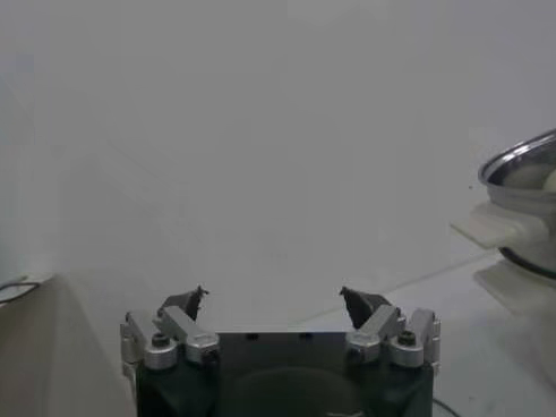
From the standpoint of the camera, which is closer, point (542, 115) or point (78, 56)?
point (78, 56)

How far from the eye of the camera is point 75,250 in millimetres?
681

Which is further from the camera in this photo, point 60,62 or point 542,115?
point 542,115

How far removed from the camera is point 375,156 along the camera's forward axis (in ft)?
2.175

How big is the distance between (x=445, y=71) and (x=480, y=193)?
0.724ft

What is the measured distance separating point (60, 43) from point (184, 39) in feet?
0.694

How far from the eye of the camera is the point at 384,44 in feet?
2.045

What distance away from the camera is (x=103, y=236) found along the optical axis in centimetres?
67.6

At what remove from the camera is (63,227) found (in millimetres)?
671

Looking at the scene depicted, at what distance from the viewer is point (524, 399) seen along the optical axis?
399 mm

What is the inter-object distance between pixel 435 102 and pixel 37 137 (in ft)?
2.283

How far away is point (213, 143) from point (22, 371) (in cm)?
62.5

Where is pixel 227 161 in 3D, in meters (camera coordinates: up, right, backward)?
(0.083, -0.091, -0.655)

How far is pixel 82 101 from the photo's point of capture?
0.624m

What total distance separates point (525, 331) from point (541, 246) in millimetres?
237

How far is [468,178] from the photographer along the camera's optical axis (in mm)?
676

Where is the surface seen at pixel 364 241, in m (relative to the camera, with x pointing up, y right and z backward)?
(-0.061, 0.157, -0.697)

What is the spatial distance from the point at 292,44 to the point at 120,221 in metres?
0.435

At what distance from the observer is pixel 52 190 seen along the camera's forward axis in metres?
0.655

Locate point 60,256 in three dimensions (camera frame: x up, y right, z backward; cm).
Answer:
(-9.2, -41.6, -68.3)
